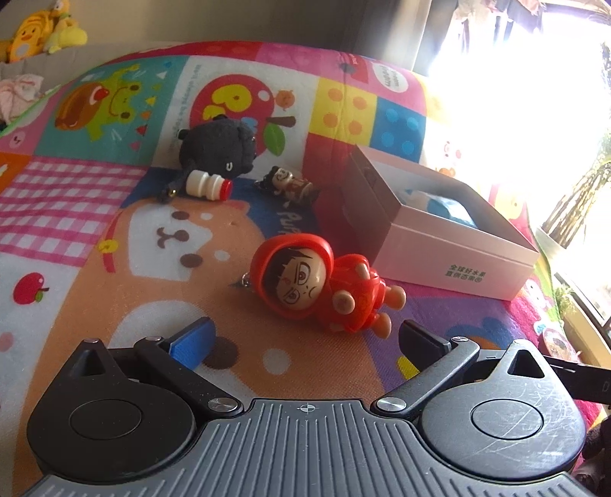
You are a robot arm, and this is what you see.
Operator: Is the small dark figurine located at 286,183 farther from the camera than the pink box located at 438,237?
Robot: yes
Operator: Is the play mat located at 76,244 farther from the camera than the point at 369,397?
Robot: yes
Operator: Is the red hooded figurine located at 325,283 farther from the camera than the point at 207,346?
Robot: yes
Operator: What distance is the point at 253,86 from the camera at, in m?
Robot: Close to 0.35 m.
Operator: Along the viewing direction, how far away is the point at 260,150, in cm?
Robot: Somewhere near 36 cm.
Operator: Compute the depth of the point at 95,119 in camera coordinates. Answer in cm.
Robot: I'd estimate 28 cm.
